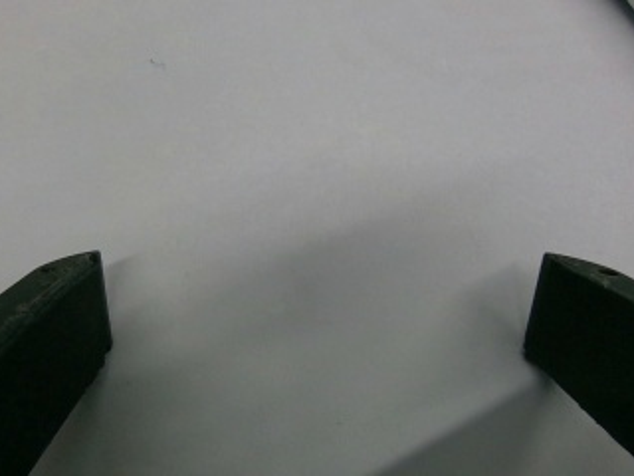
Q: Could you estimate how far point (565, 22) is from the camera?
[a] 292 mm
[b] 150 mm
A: [b] 150 mm
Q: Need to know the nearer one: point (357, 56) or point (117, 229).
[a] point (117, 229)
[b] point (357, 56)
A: [a] point (117, 229)
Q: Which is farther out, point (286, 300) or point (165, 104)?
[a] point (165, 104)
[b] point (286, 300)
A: [a] point (165, 104)
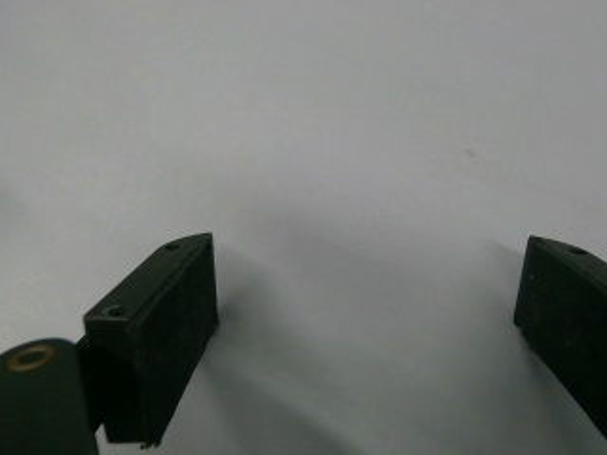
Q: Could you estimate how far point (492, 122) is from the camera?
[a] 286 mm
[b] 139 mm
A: [b] 139 mm
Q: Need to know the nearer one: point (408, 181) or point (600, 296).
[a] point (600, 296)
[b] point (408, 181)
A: [a] point (600, 296)
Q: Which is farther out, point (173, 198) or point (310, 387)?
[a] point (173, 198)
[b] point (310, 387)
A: [a] point (173, 198)
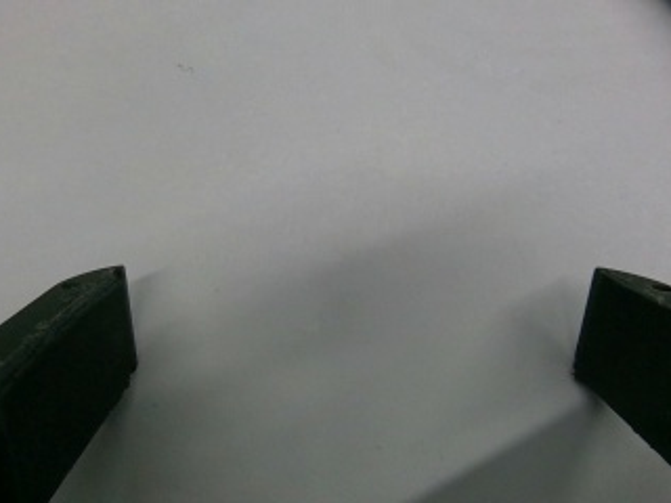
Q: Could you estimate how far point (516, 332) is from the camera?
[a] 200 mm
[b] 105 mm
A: [b] 105 mm
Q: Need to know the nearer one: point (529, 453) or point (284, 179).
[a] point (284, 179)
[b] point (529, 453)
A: [b] point (529, 453)
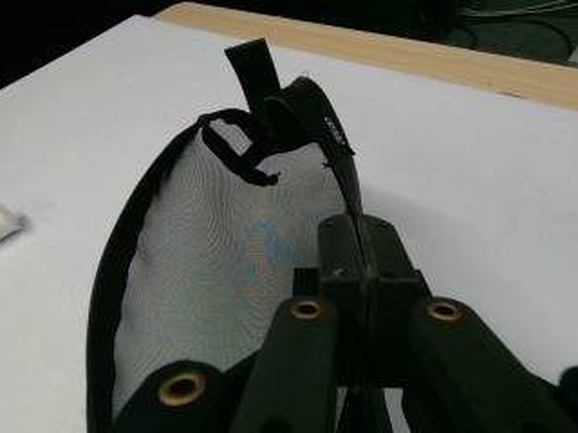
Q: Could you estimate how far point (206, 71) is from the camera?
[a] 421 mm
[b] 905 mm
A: [a] 421 mm
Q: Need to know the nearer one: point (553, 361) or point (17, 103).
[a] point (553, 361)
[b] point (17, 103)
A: [a] point (553, 361)
